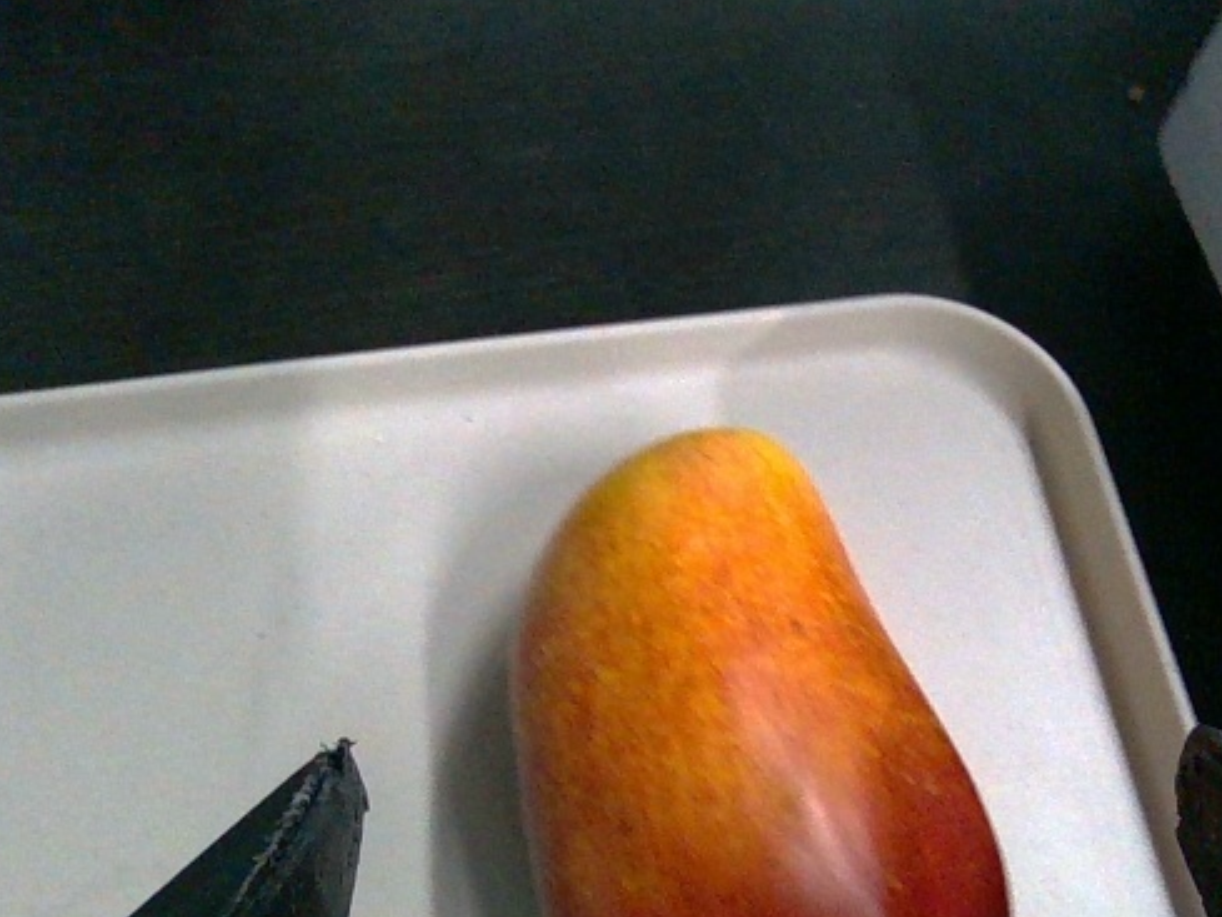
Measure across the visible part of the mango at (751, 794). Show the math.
Actual size ≈ 5.5 cm
Opposite edges: (536, 834), (958, 756)
Apparent size = √((958 − 536)² + (834 − 756)²) = 429 px
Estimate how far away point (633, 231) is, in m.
0.228
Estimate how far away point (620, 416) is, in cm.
20.4
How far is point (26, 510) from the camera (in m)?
0.199
